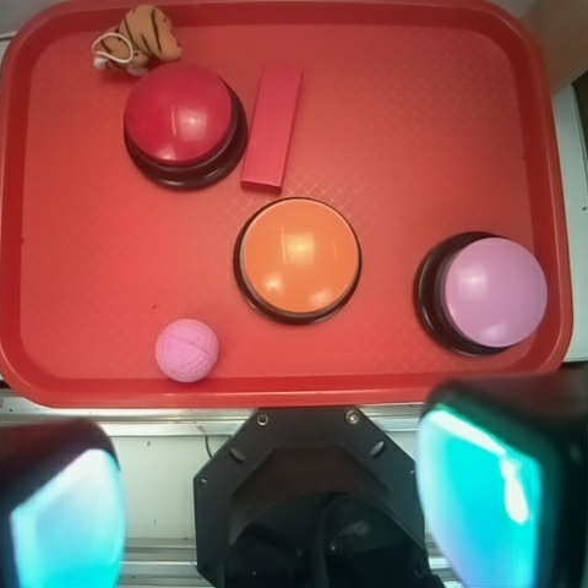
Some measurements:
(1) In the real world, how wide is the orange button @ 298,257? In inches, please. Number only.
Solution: 3.1
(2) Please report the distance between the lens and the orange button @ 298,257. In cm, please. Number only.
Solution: 25.2
